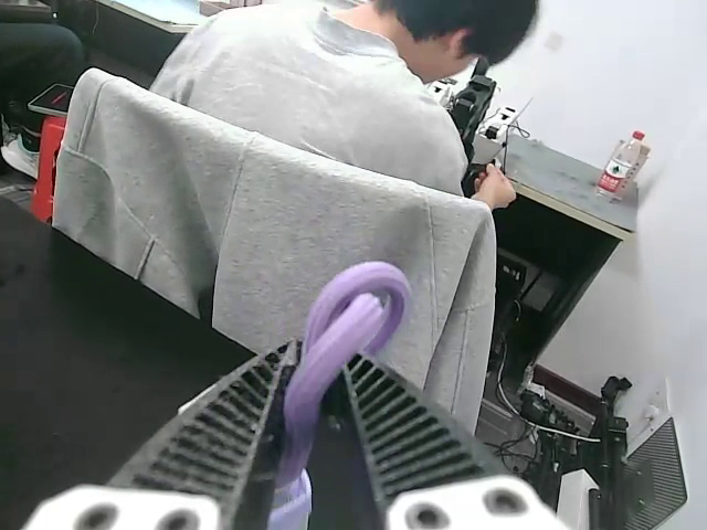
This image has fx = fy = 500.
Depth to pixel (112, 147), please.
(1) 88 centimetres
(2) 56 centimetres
2
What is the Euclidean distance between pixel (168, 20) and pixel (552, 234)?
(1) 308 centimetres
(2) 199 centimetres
2
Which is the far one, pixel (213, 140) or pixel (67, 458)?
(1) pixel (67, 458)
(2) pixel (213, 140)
2
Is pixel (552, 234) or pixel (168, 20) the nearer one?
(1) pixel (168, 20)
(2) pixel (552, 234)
2
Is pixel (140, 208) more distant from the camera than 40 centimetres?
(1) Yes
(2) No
1
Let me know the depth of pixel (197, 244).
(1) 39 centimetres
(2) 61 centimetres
2
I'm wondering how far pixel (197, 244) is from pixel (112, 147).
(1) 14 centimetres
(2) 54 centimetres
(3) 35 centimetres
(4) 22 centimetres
1
